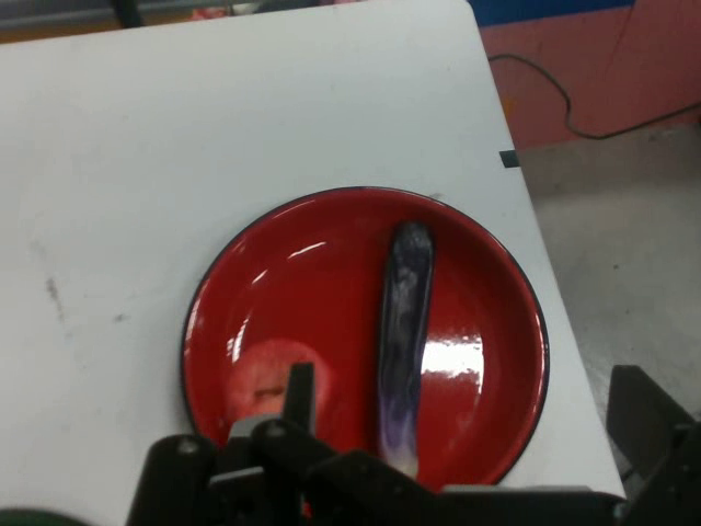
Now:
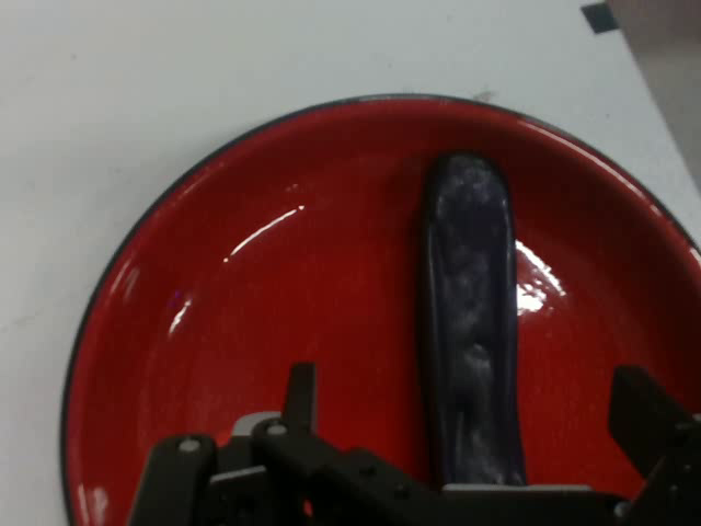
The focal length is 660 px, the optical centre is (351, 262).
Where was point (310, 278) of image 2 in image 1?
[323, 269]
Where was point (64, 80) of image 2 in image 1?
[197, 146]
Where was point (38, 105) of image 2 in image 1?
[180, 158]
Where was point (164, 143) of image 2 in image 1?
[250, 186]
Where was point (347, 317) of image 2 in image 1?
[342, 292]
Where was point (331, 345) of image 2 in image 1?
[330, 306]
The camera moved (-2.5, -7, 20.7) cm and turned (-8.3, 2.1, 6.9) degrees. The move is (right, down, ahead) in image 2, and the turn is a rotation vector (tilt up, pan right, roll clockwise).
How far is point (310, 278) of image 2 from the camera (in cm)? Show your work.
Same point in image 1: (323, 269)
Lens distortion: small
Corrected for the turn = (323, 269) rotated by (8.3, -2.1, -6.9) degrees = (294, 178)
Parallax in y = 178 − 278 = -100 px
Pixels from centre = 178 − 262 = -84 px
Depth = (focal length × move down − pixels from centre × move ahead) / parallax = (660 × (-7) − (-84) × 20.7) / (-100) = (-4620 − (-1738.8)) / (-100) = -2881.2 / (-100) = 28.8 cm
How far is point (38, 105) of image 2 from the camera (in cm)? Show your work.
Same point in image 1: (180, 158)
Lens distortion: small
Corrected for the turn = (180, 158) rotated by (8.3, -2.1, -6.9) degrees = (130, 80)
Parallax in x = 130 − 38 = 92 px
Pixels from centre = 130 − 351 = -221 px
Depth = (focal length × move right − pixels from centre × move ahead) / parallax = (660 × (-2.5) − (-221) × 20.7) / 92 = (-1650 − (-4574.7)) / 92 = 2924.7 / 92 = 31.8 cm
